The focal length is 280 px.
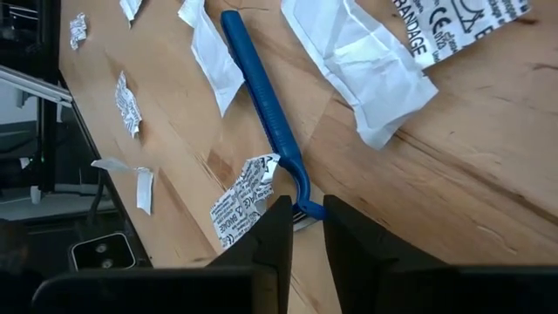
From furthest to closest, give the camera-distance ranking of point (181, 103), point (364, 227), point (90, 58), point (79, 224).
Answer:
point (90, 58) → point (79, 224) → point (181, 103) → point (364, 227)

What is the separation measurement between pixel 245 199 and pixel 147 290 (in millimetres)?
109

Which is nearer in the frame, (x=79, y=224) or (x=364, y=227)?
(x=364, y=227)

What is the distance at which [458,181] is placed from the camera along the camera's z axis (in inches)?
3.43

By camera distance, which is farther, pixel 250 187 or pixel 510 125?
pixel 250 187

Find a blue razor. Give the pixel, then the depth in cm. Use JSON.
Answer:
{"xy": [261, 87], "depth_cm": 13.2}

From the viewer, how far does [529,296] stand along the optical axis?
36 millimetres

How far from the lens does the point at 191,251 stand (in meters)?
0.21

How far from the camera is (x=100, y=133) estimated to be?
34.6 centimetres

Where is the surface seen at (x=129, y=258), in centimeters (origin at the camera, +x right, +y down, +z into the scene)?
(-14.0, 9.2, 25.4)

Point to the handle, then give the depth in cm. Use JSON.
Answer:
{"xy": [253, 70], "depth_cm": 13.5}

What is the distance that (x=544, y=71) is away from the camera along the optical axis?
7.2 cm

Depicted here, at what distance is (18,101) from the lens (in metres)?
1.60

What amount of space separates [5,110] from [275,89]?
215.8 centimetres

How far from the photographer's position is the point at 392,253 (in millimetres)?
62

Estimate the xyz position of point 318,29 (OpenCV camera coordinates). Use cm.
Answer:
(1.4, -5.2, 11.4)

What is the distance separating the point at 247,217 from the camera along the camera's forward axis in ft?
0.48

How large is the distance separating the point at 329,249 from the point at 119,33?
0.991 ft
